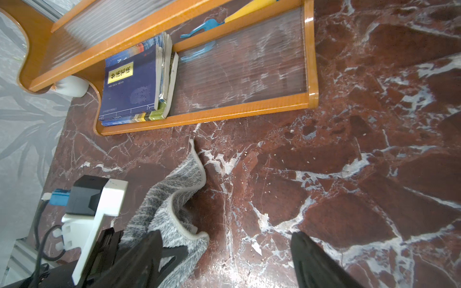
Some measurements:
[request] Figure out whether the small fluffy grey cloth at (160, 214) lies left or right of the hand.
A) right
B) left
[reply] B
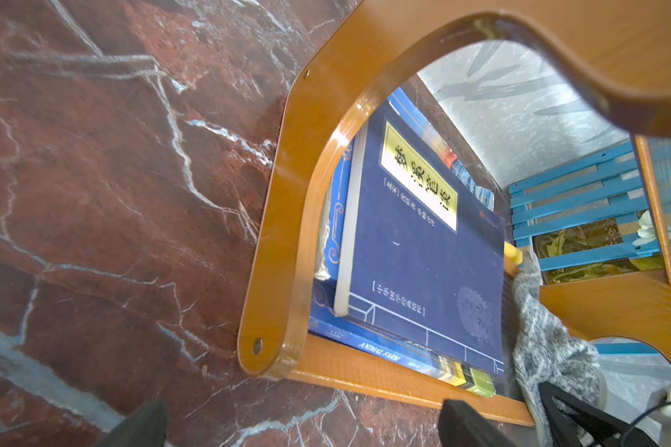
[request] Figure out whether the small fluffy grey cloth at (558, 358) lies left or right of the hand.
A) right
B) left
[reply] A
